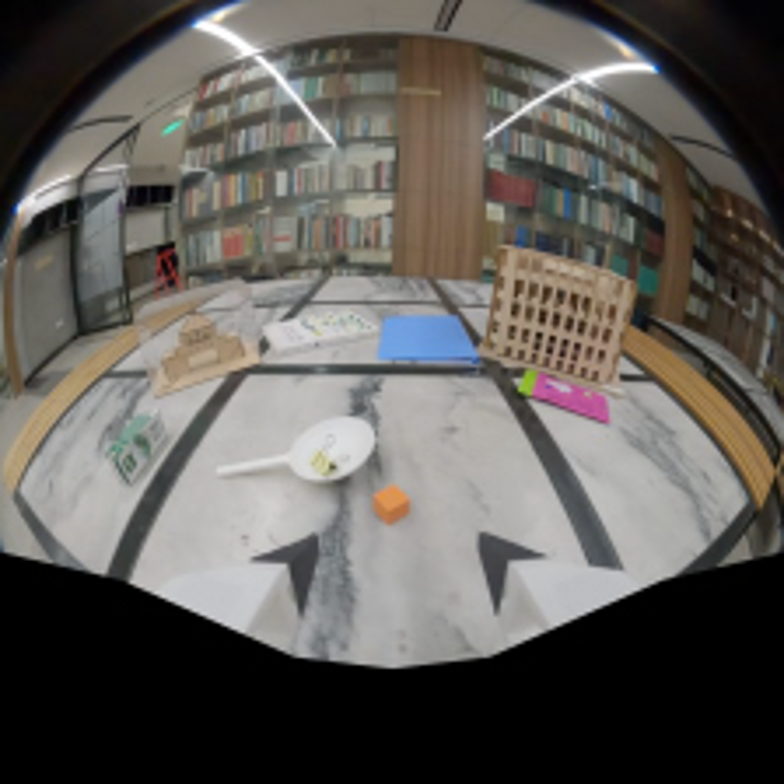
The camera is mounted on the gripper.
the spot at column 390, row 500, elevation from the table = 3 centimetres
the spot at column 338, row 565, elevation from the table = 0 centimetres
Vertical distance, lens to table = 29 centimetres
